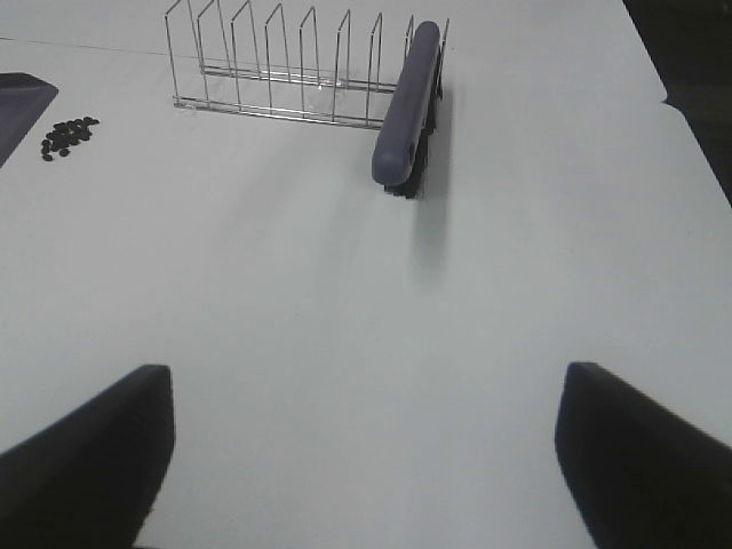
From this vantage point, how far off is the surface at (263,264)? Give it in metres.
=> ~0.497 metres
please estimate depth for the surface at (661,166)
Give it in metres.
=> ~0.626 metres
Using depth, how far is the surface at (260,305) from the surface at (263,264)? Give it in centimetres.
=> ~4.7 centimetres
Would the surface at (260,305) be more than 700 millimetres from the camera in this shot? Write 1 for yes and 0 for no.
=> 0
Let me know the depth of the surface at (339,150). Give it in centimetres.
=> ~62.5 centimetres
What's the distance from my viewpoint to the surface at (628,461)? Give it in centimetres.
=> ~8.8 centimetres
